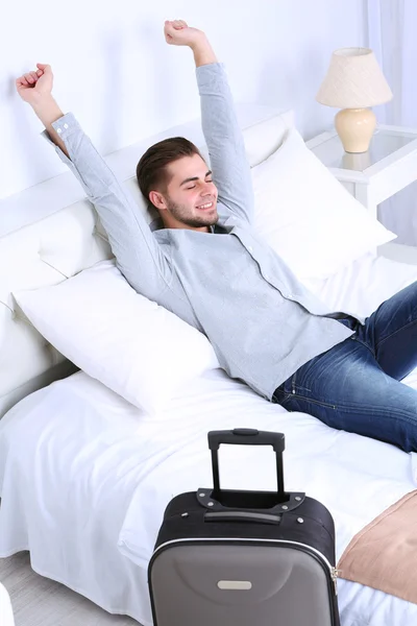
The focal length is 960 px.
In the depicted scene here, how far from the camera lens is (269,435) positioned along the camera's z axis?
1574mm

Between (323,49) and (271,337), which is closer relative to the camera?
(271,337)

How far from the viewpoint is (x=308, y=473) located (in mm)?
1876

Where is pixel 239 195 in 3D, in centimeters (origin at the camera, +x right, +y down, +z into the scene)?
(8, -31, 257)

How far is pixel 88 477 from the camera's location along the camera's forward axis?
1993 mm

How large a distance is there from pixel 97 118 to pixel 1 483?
1064mm

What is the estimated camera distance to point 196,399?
2152 mm

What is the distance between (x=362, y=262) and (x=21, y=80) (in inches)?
42.7

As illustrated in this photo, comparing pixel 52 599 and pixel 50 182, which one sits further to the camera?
pixel 50 182

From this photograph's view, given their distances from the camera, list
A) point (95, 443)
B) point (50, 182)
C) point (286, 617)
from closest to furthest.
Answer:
point (286, 617) → point (95, 443) → point (50, 182)

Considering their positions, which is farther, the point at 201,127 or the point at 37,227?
the point at 201,127

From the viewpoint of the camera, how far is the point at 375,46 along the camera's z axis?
3.69 meters

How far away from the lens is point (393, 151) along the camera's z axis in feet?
10.7

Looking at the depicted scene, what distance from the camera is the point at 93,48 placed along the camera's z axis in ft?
8.55

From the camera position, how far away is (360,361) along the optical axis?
2.22 metres

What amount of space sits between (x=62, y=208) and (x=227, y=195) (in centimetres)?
48

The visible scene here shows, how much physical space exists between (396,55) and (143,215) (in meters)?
1.66

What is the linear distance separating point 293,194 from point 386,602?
1394 mm

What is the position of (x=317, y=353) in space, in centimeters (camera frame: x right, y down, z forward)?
(25, 9, 224)

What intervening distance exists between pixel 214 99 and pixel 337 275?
601 mm

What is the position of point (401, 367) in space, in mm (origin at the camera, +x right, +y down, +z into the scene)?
(460, 130, 2283)

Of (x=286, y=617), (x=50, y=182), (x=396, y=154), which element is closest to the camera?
(x=286, y=617)

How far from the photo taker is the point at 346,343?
90.5 inches
